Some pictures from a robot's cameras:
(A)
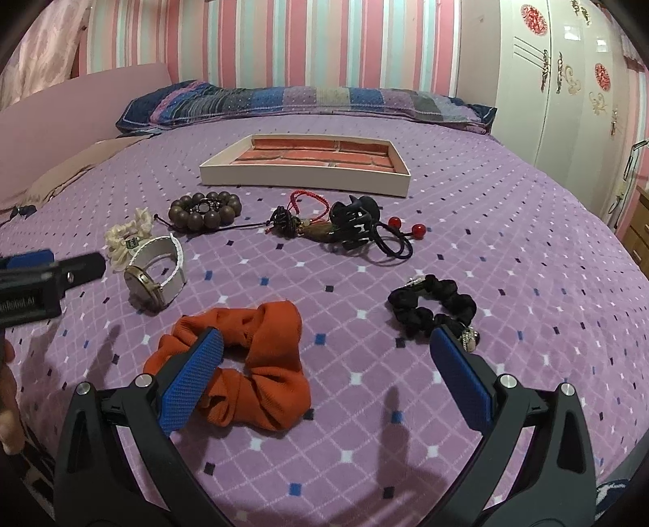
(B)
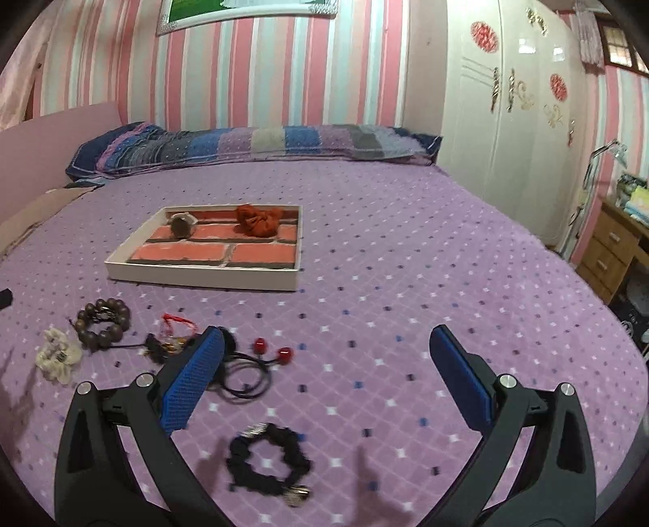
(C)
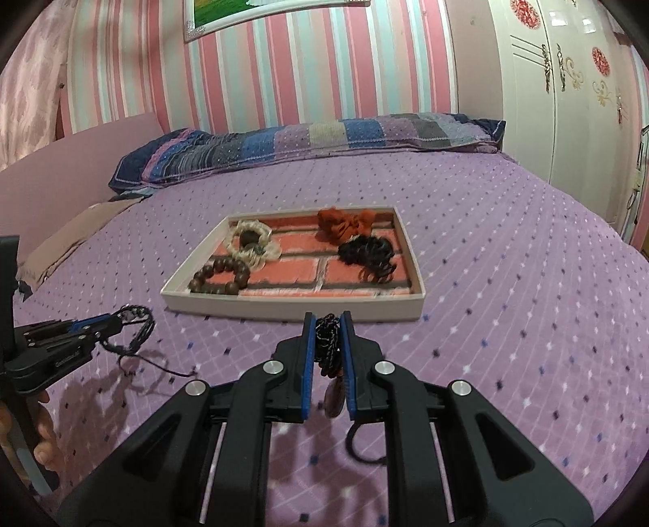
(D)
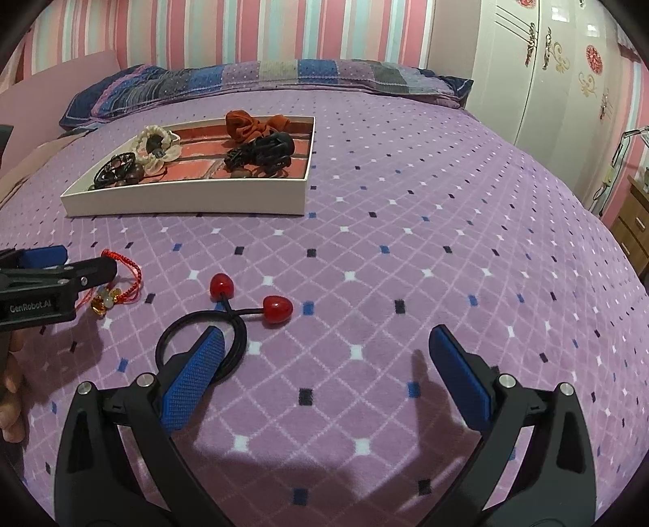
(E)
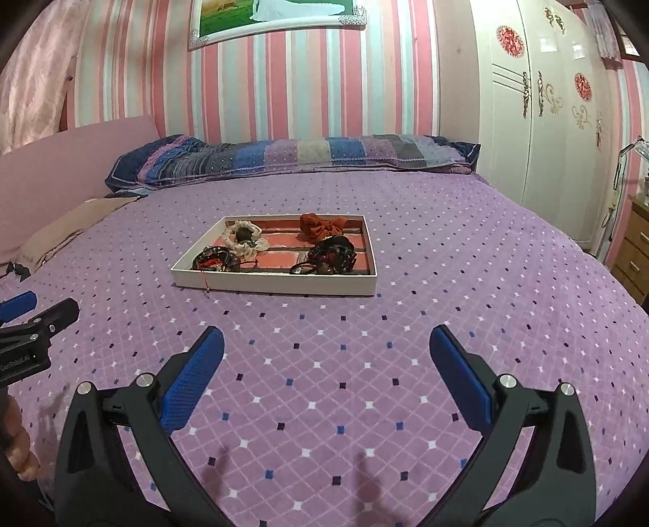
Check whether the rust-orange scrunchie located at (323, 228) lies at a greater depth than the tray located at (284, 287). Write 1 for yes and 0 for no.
1
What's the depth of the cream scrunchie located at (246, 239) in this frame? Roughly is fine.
~19 inches
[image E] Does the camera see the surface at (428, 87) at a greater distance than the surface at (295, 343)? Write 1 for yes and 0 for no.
1
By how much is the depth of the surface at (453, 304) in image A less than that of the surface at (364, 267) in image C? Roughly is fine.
7 inches
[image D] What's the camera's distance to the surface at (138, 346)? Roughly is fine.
~4 inches
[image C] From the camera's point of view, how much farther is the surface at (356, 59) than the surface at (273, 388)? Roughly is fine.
~47 inches
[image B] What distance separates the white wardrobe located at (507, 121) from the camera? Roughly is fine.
~41 inches
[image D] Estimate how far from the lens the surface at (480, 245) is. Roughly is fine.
~8 inches
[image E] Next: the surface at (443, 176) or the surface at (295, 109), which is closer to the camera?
the surface at (443, 176)
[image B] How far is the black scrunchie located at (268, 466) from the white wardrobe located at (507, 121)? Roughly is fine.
~70 inches
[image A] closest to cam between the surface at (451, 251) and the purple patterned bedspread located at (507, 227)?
the surface at (451, 251)
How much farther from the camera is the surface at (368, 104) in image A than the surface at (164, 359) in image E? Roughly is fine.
31 inches
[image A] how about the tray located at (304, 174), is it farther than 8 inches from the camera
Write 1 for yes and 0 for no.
1
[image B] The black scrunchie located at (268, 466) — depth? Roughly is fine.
~6 inches
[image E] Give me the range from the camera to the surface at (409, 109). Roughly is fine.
~60 inches
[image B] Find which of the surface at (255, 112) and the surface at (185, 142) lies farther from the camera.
the surface at (255, 112)
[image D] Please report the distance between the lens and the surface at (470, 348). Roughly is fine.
~5 inches
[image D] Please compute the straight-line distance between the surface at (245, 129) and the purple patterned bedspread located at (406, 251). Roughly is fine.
~11 inches
